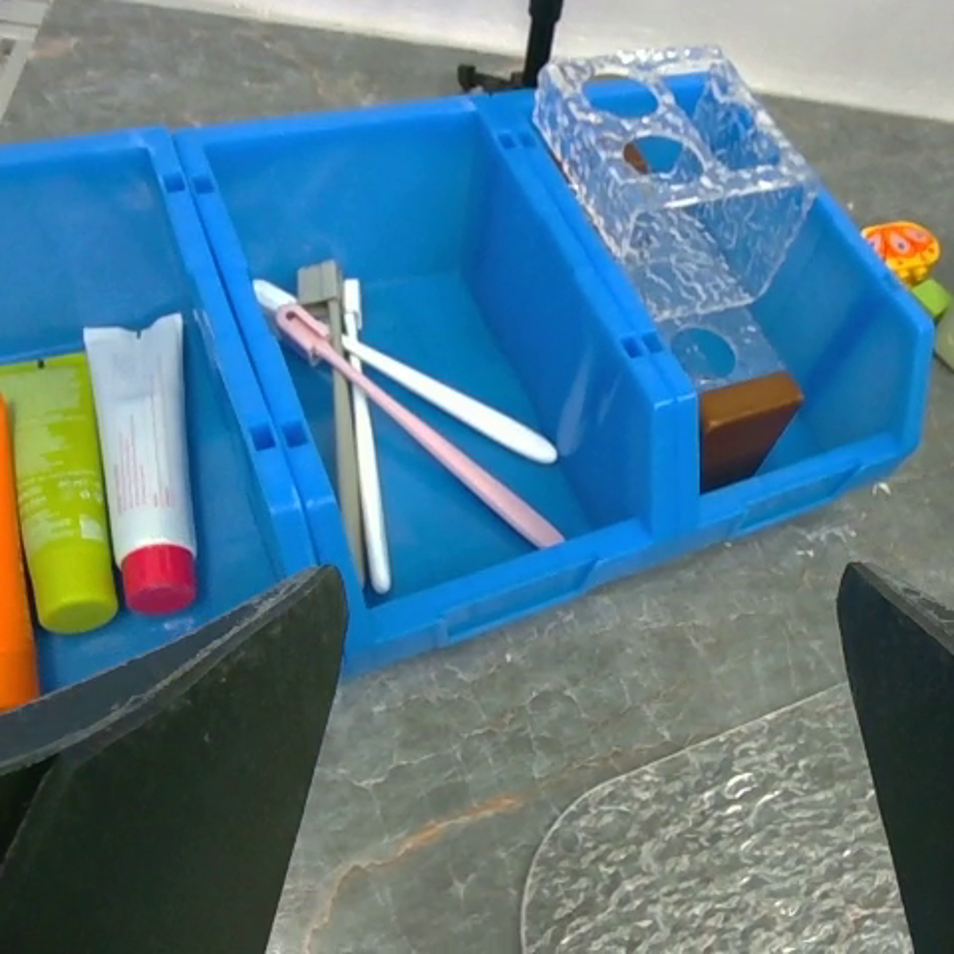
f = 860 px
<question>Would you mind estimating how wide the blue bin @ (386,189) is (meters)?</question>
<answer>I'd put it at 0.15 m.</answer>
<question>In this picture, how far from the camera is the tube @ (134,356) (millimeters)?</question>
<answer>416 mm, roughly.</answer>
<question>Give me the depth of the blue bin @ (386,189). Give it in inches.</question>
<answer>17 in from the camera.</answer>
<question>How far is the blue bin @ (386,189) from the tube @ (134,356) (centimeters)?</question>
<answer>About 15 cm, straight-line.</answer>
